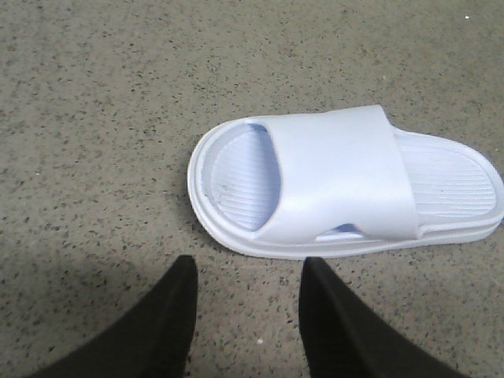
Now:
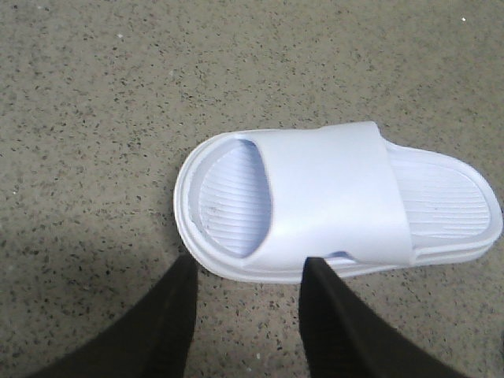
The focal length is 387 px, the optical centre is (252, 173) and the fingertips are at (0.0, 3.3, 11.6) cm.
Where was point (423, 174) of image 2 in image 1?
[429, 157]
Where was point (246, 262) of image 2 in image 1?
[257, 235]
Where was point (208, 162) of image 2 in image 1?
[220, 143]
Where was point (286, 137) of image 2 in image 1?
[295, 120]
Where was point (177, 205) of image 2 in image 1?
[191, 182]
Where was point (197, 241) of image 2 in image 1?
[210, 214]
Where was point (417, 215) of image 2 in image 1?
[424, 196]
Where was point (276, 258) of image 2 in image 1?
[286, 231]
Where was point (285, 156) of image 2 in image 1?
[294, 137]
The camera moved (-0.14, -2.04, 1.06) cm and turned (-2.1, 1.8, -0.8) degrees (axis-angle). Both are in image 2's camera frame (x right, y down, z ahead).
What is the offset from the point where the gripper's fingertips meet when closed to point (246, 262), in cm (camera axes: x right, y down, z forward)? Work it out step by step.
In image 1: (257, 235)
Lens distortion: small
Without the rotation = (257, 235) rotated by (2.1, -1.8, 0.8) degrees = (244, 221)
Parallax in y = 221 - 262 = -41 px
Pixels from centre = 221 - 173 = 48 px
Depth = (focal length * move down - pixels from centre * move ahead) / parallax = (387 * (-2.04) - 48 * 1.06) / (-41) = (-789.48 - 50.88) / (-41) = -840.36 / (-41) = 20.5 cm
Right of the camera = (x - centre x) * depth / focal length = (246 - 252) * 20.5 / 387 = -0.3 cm
Down from the camera = (y - centre y) * depth / focal length = (262 - 173) * 20.5 / 387 = 4.7 cm
Offset = (right, down, depth) - fingertips = (-0.3, 4.7, 20.5) - (0.0, 3.3, 11.6) = (-0.3, 1.4, 8.9) cm
Would the fingertips close on that exact spot? no
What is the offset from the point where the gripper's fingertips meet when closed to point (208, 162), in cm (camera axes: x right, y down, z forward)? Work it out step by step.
In image 1: (220, 143)
Lens distortion: small
Without the rotation = (220, 143) rotated by (2.1, -1.8, 0.8) degrees = (208, 128)
Parallax in y = 128 - 162 = -34 px
Pixels from centre = 128 - 173 = -45 px
Depth = (focal length * move down - pixels from centre * move ahead) / parallax = (387 * (-2.04) - (-45) * 1.06) / (-34) = (-789.48 - (-47.7)) / (-34) = -741.78 / (-34) = 21.8 cm
Right of the camera = (x - centre x) * depth / focal length = (208 - 252) * 21.8 / 387 = -2.5 cm
Down from the camera = (y - centre y) * depth / focal length = (162 - 173) * 21.8 / 387 = -0.6 cm
Offset = (right, down, depth) - fingertips = (-2.5, -0.6, 21.8) - (0.0, 3.3, 11.6) = (-2.5, -3.9, 10.2) cm
Would the fingertips close on that exact spot? no
